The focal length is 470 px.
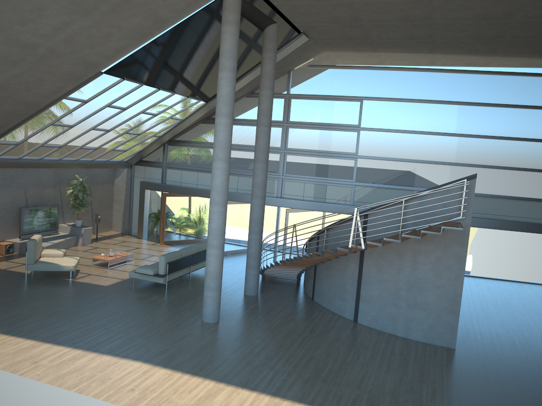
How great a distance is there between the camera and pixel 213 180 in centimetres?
983

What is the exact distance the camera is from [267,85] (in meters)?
11.7

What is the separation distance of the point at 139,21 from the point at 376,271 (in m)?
7.18

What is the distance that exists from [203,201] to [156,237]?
2.47m

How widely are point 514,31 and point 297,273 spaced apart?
8.25 meters

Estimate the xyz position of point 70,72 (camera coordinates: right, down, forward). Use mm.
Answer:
(-4308, -2810, 10067)

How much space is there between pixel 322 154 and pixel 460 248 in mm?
6762

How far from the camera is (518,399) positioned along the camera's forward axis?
25.4 ft

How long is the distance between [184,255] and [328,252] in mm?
4722

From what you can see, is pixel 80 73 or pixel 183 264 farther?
pixel 183 264

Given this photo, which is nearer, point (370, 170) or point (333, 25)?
point (333, 25)

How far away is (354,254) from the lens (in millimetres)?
10867

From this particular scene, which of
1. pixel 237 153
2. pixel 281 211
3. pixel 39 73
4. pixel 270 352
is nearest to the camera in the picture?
pixel 270 352

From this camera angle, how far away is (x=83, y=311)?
10.2 m

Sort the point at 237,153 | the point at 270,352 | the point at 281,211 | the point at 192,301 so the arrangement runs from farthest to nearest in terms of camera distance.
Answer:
the point at 281,211 > the point at 237,153 > the point at 192,301 > the point at 270,352

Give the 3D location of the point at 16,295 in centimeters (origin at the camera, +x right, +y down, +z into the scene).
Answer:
(-588, 214, 1083)

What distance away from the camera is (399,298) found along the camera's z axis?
10.1 meters

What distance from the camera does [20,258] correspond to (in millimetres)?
14119

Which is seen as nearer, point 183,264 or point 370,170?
point 183,264

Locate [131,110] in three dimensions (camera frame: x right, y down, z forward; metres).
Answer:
(-3.99, -2.65, 13.37)

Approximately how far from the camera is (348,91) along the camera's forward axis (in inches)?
594

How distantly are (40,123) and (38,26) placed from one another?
4249mm

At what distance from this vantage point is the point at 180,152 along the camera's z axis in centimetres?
1765
